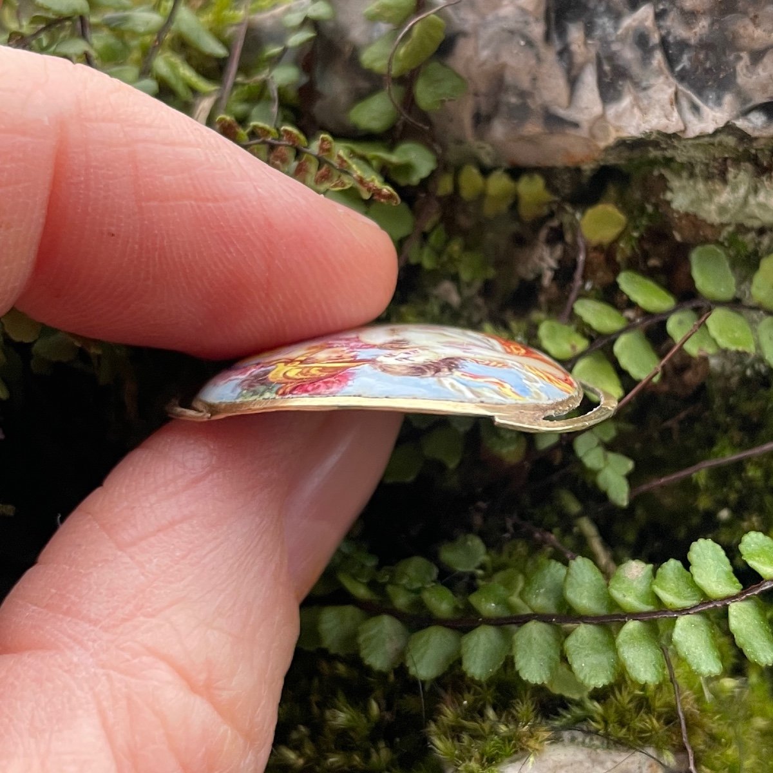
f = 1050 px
how long the painted enamel miniature is?
A: 2.3 centimeters
B: 1.3 centimeters
C: 3.9 centimeters
D: 0.8 centimeters
-> C
Which sits further from the lens, the small round leaf seen at (645,292) or the painted enamel miniature?
A: the small round leaf
B: the painted enamel miniature
-> A
